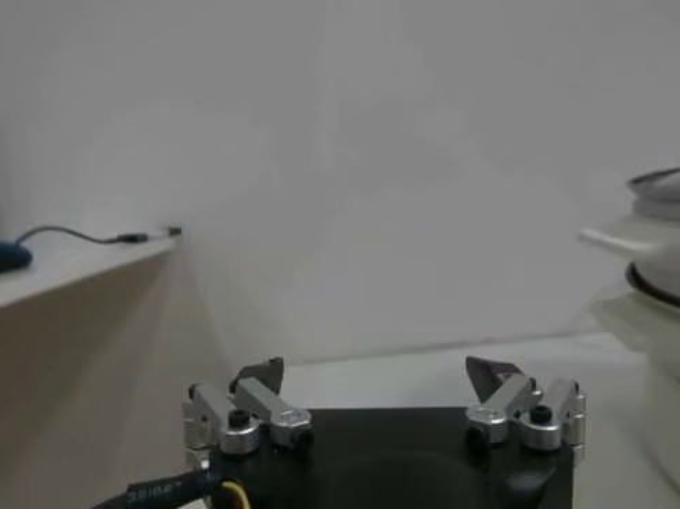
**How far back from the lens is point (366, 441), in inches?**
About 6.0 in from the camera.

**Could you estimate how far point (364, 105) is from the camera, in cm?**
59.4 cm, roughly.

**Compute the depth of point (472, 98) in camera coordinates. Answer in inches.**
About 22.7 in.

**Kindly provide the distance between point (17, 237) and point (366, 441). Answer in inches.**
About 28.5 in apart.

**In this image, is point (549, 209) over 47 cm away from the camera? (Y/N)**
Y.

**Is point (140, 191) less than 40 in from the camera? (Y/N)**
Y.

